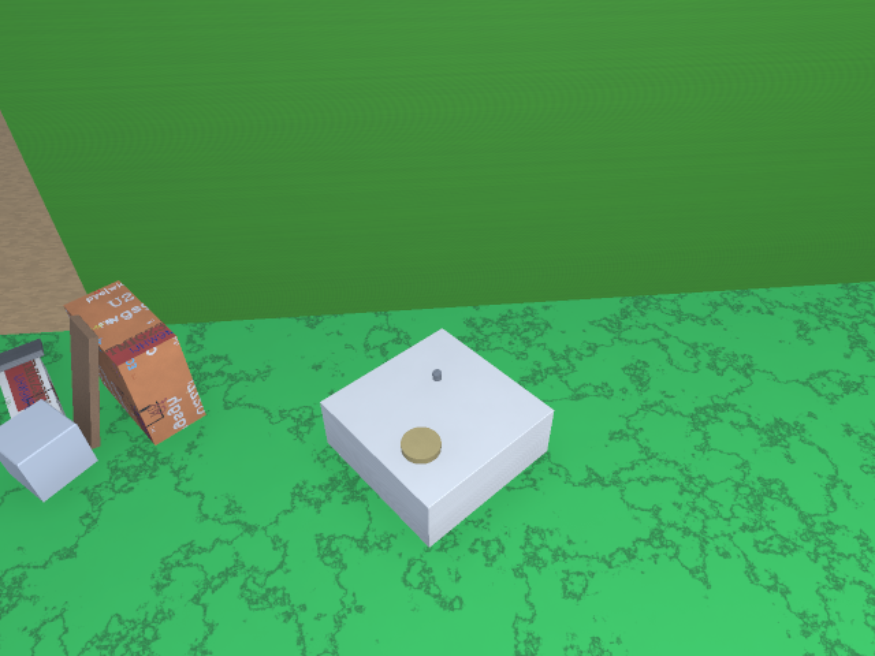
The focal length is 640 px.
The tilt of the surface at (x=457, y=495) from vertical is 1°.
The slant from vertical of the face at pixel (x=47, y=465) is 0°.
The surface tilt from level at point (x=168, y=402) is 90°.
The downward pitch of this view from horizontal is 42°.
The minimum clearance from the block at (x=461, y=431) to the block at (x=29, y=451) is 221 mm.
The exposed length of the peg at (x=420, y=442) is 7 mm.
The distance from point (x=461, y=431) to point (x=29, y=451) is 379 mm.
